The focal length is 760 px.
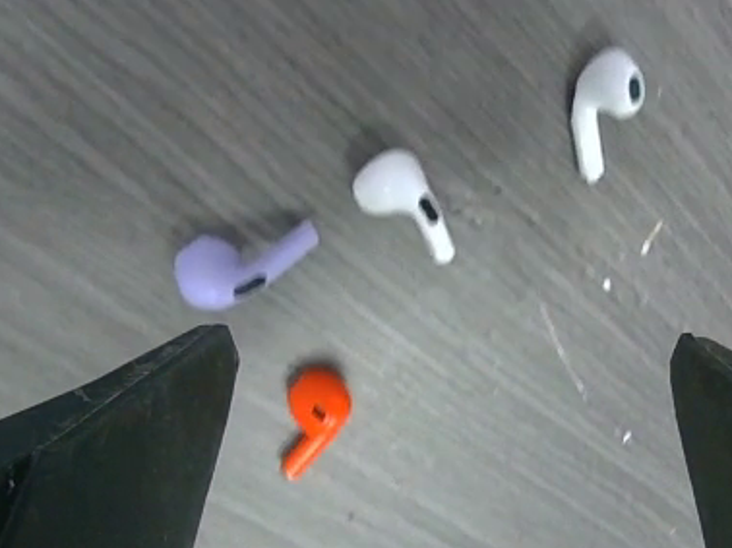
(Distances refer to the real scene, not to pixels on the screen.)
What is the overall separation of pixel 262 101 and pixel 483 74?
0.050 m

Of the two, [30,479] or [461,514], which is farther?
[461,514]

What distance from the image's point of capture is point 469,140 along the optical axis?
0.587 ft

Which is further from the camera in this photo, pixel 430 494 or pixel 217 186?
pixel 430 494

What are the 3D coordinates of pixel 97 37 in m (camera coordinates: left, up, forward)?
(0.053, 0.047, 0.158)

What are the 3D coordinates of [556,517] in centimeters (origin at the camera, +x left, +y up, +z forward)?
(-6.1, -7.7, 23.6)

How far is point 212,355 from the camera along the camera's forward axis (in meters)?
0.141

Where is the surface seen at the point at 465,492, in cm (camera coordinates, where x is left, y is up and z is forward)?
(-3.0, -6.5, 22.5)

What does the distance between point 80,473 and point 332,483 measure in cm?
12.8

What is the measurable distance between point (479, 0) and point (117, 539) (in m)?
0.127

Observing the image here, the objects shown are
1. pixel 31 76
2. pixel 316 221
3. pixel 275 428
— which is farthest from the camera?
pixel 275 428

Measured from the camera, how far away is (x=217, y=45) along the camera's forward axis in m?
0.162

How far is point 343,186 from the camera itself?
0.179 meters

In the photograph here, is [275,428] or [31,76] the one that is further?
[275,428]

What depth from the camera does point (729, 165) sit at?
193mm

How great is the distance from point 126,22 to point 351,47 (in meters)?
0.045

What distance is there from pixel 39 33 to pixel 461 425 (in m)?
0.141

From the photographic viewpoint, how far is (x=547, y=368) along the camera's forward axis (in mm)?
211

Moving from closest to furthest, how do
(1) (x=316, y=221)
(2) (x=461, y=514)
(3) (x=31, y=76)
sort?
(3) (x=31, y=76) → (1) (x=316, y=221) → (2) (x=461, y=514)

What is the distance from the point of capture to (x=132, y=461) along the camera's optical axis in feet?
0.357

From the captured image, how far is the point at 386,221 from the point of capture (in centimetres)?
18.4

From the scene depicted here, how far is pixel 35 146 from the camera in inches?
6.51

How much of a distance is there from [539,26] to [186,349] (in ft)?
0.345
